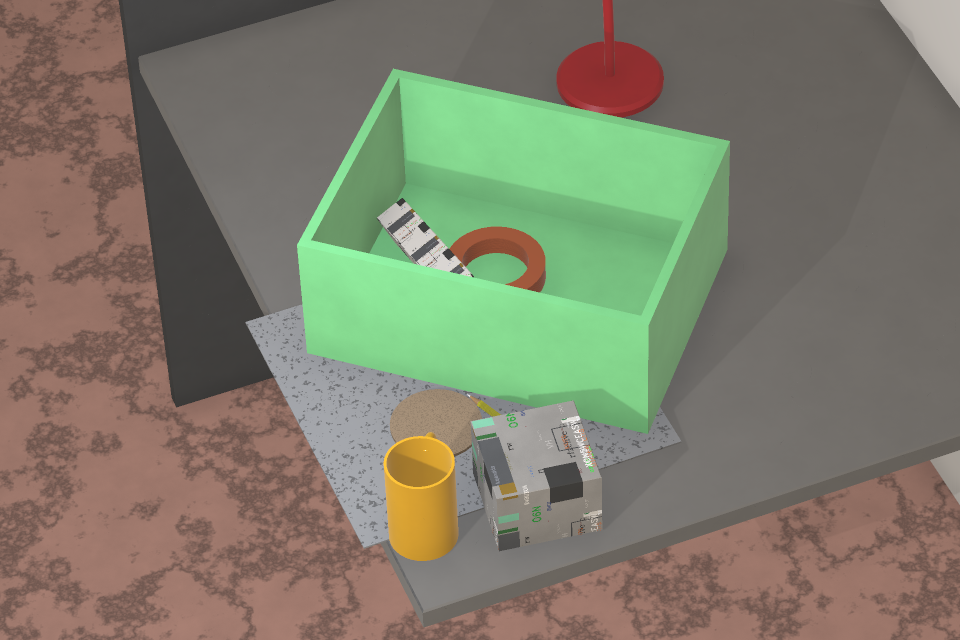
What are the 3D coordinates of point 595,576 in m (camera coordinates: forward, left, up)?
(4.687, -0.147, -0.327)

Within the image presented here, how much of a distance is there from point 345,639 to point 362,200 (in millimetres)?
725

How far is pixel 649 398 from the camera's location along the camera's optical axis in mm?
3974

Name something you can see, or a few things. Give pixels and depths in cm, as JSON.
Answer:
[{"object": "mug", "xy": [421, 497], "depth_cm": 381.9}, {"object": "coaster", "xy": [436, 418], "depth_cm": 402.9}]

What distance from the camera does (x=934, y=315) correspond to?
4124 mm

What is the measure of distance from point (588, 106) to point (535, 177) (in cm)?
18.5

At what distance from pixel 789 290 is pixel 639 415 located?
27.9cm

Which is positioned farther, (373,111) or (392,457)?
(373,111)

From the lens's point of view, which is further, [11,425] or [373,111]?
[11,425]

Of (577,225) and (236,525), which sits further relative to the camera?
(236,525)

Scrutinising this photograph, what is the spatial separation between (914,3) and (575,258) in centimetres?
55.3

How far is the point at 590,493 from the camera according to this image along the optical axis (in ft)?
12.69

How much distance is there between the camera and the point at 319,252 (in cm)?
398.3

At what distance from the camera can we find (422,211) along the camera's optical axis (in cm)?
425.8

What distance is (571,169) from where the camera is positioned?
418.1cm

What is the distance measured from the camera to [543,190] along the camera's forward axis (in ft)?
13.85

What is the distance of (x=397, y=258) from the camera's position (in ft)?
13.80

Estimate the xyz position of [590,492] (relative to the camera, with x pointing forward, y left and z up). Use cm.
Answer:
(386.5, -11.6, -18.2)
